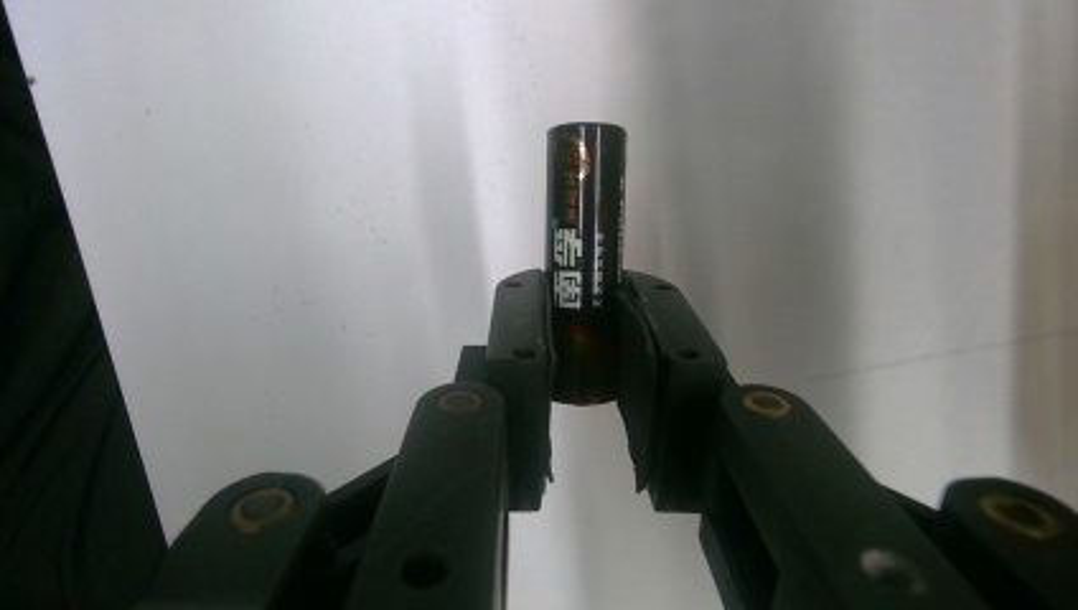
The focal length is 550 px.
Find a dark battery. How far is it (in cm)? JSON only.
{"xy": [586, 146], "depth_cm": 8.1}
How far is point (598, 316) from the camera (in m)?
0.09
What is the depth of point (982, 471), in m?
0.19
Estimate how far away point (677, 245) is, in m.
0.17
